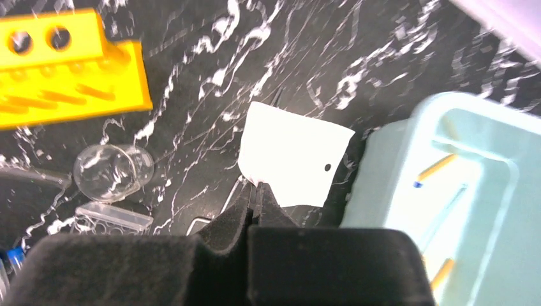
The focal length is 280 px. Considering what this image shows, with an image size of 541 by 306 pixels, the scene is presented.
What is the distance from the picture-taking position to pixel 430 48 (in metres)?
0.355

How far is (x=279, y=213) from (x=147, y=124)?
28.9cm

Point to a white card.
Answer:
(296, 159)

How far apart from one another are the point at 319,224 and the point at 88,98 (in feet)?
1.036

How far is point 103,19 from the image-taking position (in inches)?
12.73

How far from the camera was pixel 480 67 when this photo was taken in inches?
14.25

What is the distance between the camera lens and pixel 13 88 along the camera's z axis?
1.004 ft

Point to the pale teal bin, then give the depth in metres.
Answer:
(408, 127), 0.217 metres

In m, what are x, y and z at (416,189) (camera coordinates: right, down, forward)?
(0.190, 0.044, 0.359)

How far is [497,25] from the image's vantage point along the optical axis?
0.360m

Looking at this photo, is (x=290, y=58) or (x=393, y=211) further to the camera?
(x=290, y=58)

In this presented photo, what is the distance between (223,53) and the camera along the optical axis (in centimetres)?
33.6

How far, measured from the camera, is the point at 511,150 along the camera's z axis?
28.7 centimetres

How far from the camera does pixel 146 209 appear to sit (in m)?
0.341

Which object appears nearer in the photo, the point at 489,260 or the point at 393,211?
the point at 393,211

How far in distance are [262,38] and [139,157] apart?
20.2cm

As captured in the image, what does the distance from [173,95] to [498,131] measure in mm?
336

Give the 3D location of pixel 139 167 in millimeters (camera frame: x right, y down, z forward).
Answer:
(-147, 13, 307)
